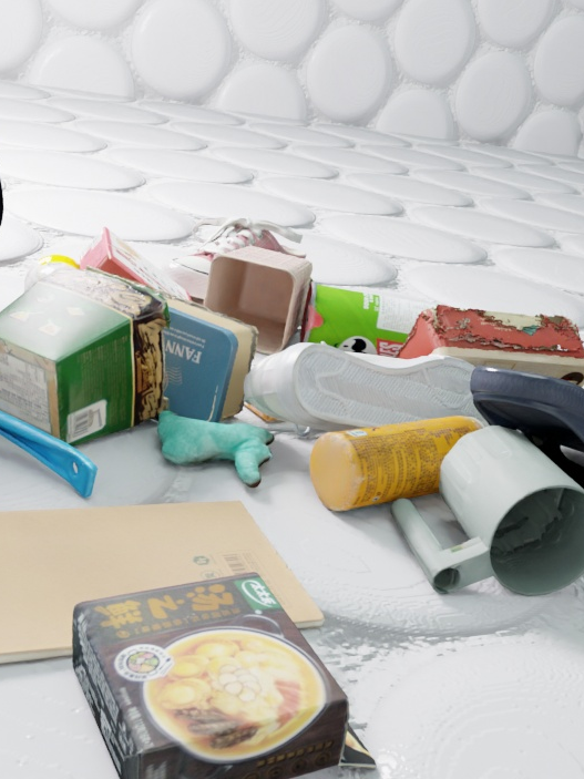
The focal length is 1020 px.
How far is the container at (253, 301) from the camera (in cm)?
106.7
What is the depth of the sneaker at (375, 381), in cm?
85.9
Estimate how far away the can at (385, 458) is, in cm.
77.7
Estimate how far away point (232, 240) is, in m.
1.160
